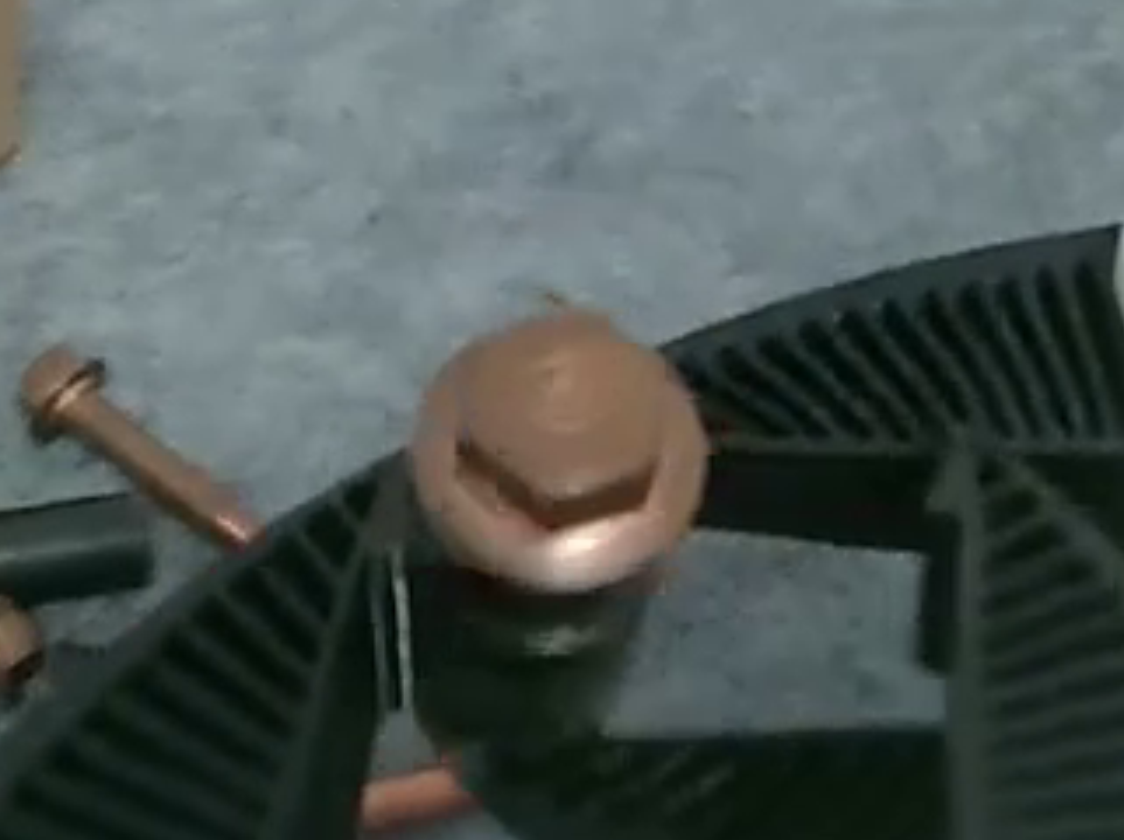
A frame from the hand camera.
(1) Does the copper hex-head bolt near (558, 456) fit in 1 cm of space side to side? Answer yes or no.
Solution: no
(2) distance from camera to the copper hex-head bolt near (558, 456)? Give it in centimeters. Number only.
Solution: 11.5
